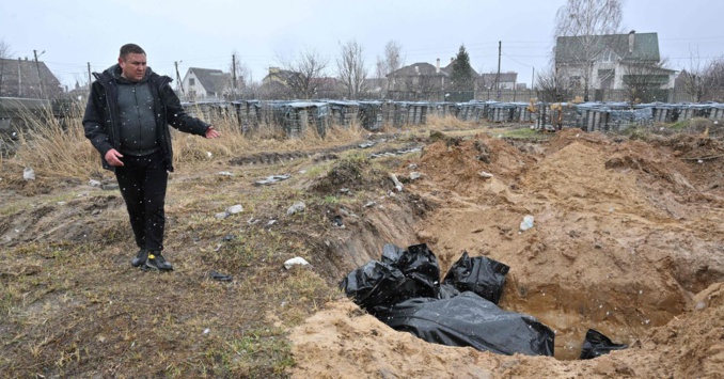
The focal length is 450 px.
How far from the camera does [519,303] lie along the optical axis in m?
4.97

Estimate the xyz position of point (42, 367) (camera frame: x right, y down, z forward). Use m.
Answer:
(-1.73, 0.97, 2.42)

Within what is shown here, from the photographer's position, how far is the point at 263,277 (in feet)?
11.7

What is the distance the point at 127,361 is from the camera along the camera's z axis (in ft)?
8.05

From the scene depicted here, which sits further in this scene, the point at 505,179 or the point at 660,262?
the point at 505,179

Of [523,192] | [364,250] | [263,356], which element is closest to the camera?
[263,356]

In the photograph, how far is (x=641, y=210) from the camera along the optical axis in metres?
6.18

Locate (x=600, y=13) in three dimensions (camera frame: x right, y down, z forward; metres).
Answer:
(13.76, -10.16, 25.73)

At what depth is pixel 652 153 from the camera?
28.9ft

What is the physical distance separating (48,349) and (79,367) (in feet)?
0.96

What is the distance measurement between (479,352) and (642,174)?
6265mm

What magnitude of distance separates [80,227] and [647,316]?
595 cm

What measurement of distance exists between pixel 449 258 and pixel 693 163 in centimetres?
666

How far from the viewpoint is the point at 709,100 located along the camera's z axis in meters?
23.7

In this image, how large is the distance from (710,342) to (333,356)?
204 centimetres

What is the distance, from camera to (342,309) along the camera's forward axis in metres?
3.10

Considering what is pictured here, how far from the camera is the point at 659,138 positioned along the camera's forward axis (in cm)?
1048

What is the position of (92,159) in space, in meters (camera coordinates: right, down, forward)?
(-5.13, -0.57, 8.49)

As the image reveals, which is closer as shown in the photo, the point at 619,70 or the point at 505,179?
the point at 505,179

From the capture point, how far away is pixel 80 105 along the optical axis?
9000mm

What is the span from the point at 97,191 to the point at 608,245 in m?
7.16

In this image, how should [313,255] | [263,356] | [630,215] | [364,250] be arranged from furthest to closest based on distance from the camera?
[630,215]
[364,250]
[313,255]
[263,356]

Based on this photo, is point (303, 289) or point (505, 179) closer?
point (303, 289)
